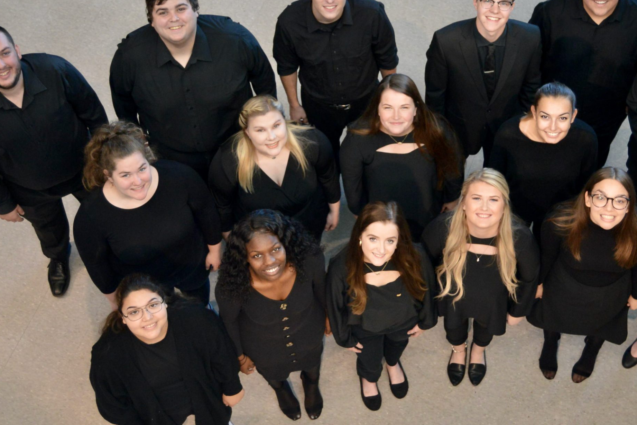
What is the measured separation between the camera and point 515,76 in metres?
3.66

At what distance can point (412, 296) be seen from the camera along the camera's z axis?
327 centimetres

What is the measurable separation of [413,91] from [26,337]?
247cm

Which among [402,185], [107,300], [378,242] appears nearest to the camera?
[378,242]

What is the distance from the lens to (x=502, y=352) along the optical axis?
390 centimetres

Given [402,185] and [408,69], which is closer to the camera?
[402,185]

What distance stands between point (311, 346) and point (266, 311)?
377mm

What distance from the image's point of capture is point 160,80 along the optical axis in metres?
3.60

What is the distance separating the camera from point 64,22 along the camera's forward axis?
5.46 metres

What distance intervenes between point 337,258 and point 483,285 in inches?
26.2

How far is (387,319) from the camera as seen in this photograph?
10.9 ft

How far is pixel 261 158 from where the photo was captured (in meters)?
3.44

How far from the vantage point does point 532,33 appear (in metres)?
3.62

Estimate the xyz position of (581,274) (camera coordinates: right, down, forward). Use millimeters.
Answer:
(1154, 271, 3250)

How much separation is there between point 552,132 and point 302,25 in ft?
4.39

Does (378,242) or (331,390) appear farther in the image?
(331,390)

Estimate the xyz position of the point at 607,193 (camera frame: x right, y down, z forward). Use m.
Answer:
(1.16, -0.08, 2.96)

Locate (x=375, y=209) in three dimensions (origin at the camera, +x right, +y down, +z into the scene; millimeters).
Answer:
(226, -12, 2990)

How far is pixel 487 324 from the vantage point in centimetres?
350

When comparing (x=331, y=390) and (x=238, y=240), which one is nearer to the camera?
(x=238, y=240)

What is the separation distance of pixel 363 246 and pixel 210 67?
47.8 inches

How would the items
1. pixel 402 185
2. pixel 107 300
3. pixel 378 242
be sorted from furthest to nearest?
pixel 107 300
pixel 402 185
pixel 378 242

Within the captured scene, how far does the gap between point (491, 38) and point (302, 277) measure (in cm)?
148
